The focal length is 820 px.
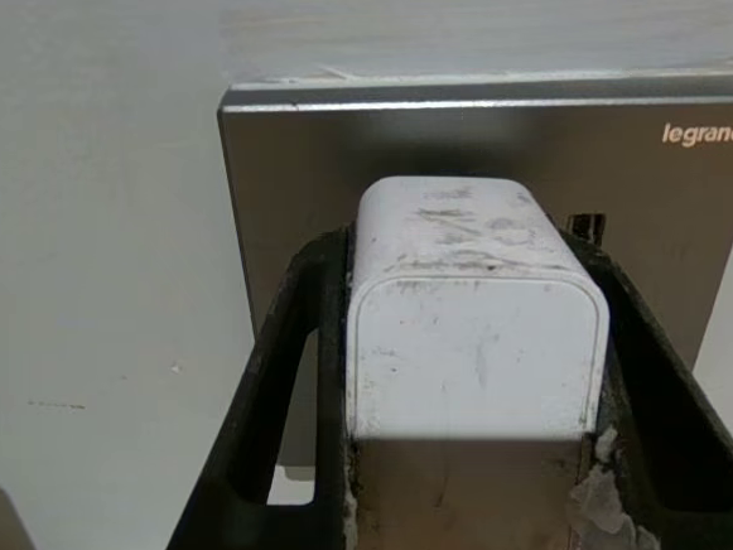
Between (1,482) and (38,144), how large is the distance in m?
0.10

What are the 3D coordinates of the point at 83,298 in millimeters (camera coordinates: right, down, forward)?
(-55, 5, 162)

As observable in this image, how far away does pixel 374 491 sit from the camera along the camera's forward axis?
0.10 metres

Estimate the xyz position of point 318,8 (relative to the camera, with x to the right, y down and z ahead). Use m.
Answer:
(-0.007, -0.040, 0.124)

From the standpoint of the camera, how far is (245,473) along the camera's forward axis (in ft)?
0.28

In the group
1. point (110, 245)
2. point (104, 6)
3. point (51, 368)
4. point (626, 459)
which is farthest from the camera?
point (51, 368)

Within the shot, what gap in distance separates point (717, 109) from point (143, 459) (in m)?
0.14

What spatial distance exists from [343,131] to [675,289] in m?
0.07

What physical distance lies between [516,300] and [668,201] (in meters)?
0.06

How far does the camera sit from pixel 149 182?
0.474 feet

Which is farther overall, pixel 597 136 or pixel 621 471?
pixel 597 136

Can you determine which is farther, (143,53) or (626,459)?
(143,53)

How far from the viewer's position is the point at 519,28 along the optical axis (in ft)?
0.41

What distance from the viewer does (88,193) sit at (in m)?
0.15

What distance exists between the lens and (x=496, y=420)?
99 mm

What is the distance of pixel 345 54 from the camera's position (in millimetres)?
129

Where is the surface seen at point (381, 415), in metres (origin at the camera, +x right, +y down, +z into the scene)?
(0.002, 0.017, 0.099)

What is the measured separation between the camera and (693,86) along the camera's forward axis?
0.417 feet

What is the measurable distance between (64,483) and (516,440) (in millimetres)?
139

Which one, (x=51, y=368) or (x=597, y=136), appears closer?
(x=597, y=136)

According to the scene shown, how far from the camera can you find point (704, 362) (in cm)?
16.9

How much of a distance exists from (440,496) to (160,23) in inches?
3.19

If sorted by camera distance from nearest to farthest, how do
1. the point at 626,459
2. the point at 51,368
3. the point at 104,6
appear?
the point at 626,459
the point at 104,6
the point at 51,368
